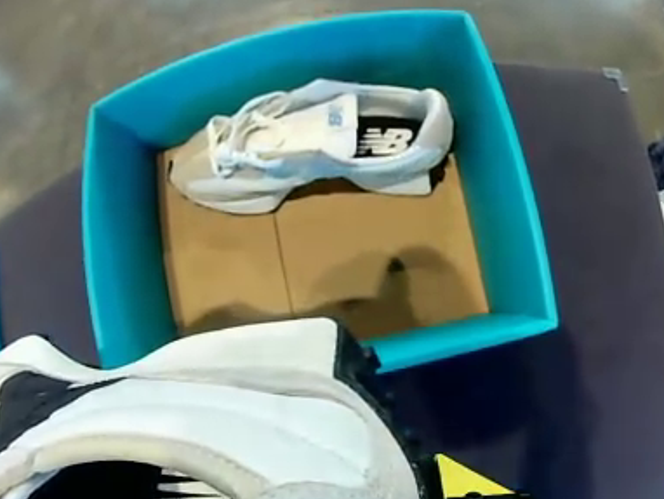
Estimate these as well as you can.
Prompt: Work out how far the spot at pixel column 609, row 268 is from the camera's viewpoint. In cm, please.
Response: about 36.7 cm

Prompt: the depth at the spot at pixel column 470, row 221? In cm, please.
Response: about 38.2 cm

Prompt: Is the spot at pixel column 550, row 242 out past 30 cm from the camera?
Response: yes

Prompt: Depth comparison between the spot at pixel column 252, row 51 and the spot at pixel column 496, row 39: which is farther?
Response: the spot at pixel column 496, row 39

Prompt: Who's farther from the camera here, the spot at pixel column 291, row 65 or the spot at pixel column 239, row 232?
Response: the spot at pixel column 239, row 232

